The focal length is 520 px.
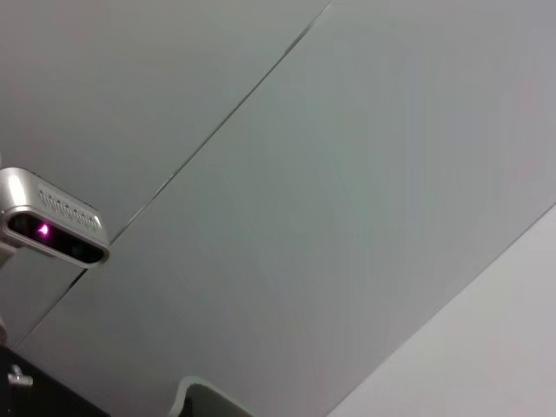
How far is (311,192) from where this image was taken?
649 millimetres

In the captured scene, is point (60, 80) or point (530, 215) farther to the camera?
point (530, 215)

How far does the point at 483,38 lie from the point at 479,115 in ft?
0.285

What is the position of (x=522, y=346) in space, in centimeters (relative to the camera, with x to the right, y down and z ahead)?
(26.4, 15.1, 58.9)

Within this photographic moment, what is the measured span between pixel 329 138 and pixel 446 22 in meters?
0.180

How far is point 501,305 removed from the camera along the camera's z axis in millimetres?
654

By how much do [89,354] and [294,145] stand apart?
37.7cm

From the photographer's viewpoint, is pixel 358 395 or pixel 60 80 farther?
pixel 358 395

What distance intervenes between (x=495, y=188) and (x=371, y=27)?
258mm

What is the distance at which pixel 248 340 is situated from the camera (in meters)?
0.709

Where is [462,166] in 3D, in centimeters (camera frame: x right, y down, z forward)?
(22.1, -5.4, 65.4)

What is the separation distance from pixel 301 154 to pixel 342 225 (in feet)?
0.358

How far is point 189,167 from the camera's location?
62.3 cm

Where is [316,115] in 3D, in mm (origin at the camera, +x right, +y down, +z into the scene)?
(38, -111, 617)

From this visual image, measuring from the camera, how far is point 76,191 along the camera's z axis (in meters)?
0.619

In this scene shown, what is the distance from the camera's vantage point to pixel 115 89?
58.3 cm

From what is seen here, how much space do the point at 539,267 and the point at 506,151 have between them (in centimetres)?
14.6

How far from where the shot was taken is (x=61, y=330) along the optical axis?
67.1cm

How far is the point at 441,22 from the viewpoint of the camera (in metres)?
0.591

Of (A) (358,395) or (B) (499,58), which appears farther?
(A) (358,395)

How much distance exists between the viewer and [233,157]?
624 millimetres
